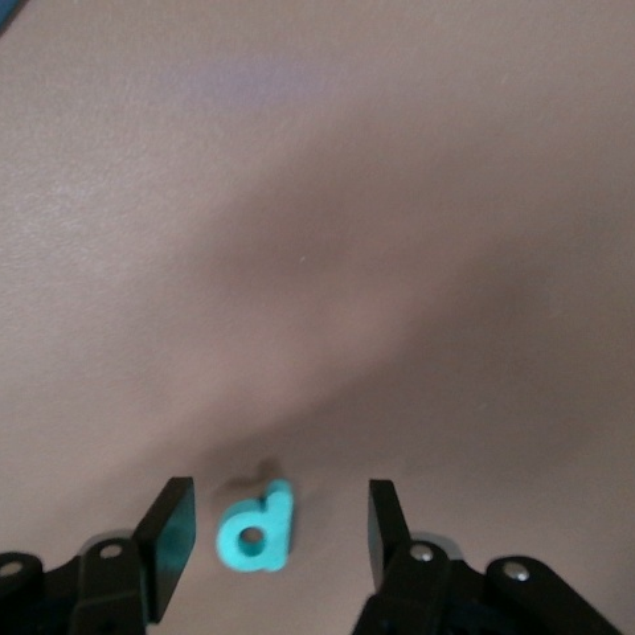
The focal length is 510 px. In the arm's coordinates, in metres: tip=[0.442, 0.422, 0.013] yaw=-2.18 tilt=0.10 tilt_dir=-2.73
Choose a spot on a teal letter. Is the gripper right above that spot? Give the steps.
Teal letter: at (263, 552)
Spot straight below the gripper: (283, 480)
Error right in the image ≈ -0.008 m
Error up in the image ≈ -0.024 m
Image right, in the arm's axes = (cos(yaw), sin(yaw)) = (cos(-2.18), sin(-2.18)) = (-0.572, -0.820)
Image up, in the arm's axes = (-sin(yaw), cos(yaw)) = (0.820, -0.572)
Move = error right · image right + error up · image up = -0.008 · (-0.572, -0.820) + (-0.024) · (0.820, -0.572) = (-0.015, 0.020) m
Target = tip + move = (0.442, 0.422) + (-0.015, 0.020) = (0.427, 0.442) m
Distance to move = √((-0.015)² + 0.020²) = 0.025 m
Lined up (within 0.02 m)? 0.025 ≥ 0.02, so no
